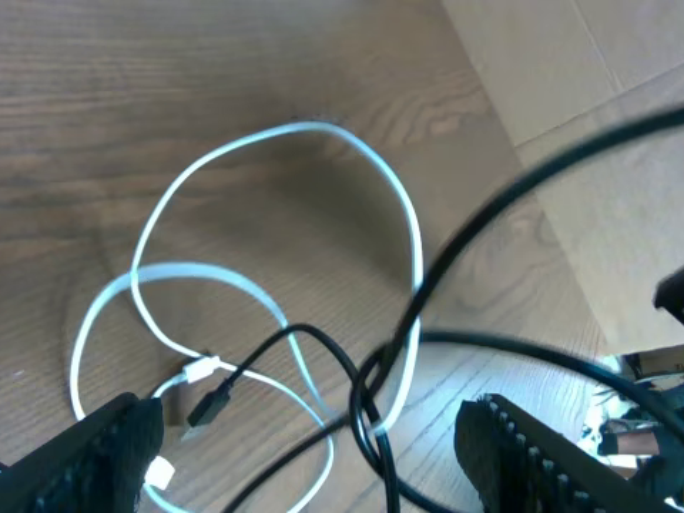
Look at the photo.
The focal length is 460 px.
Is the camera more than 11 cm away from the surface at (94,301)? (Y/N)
Y.
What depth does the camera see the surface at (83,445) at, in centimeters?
6.9 cm.
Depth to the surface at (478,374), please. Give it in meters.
0.504 m.
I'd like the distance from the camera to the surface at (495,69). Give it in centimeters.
80.1 cm.
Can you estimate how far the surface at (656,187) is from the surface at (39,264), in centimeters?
82.0 cm.
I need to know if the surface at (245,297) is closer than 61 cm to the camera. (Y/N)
Y.
